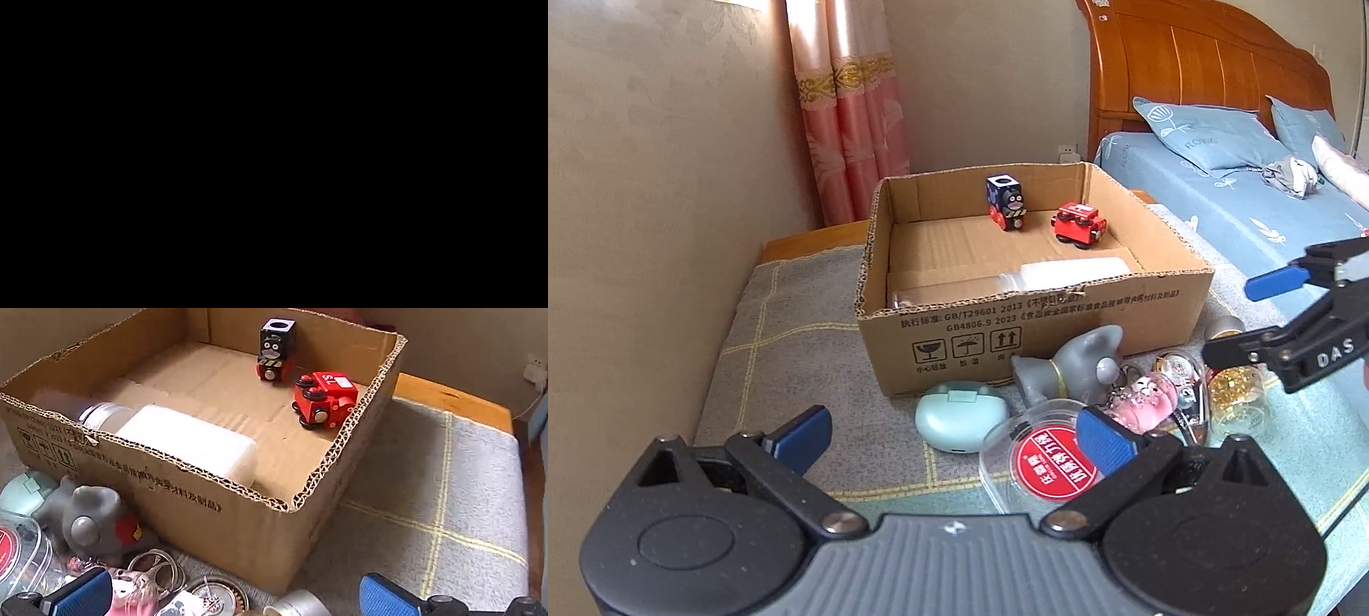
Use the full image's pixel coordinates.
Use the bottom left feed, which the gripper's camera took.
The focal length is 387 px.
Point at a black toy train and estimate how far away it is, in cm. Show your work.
Pixel: (277, 355)
Opposite edges: (258, 348), (294, 352)
Apparent span = √((294 − 258)² + (352 − 348)²) = 36 px
True span ≈ 3.3 cm
Distance from the camera = focal length × true span ÷ apparent span = 387 × 3.3 ÷ 36 = 35.5 cm
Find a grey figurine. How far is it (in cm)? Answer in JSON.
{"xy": [90, 518], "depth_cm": 20.3}
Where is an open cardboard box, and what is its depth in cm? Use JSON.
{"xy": [240, 513], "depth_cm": 17.7}
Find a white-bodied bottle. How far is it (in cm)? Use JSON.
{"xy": [189, 443], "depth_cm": 23.0}
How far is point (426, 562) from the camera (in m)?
0.225
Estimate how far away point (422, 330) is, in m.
1.147
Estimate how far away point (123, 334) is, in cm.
34.9
